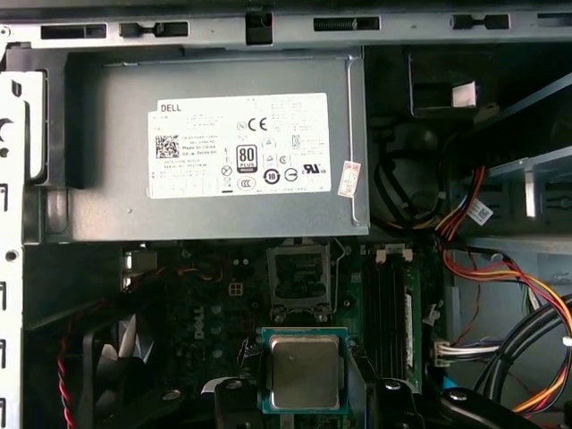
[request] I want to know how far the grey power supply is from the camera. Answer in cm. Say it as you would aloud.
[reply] Fifteen centimetres
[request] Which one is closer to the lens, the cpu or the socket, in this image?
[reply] The cpu
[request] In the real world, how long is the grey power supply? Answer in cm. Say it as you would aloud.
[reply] Twelve centimetres
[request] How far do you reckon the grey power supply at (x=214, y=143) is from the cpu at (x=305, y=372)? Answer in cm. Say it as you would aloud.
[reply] Eleven centimetres
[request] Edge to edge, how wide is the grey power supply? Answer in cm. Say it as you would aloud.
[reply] Eight centimetres
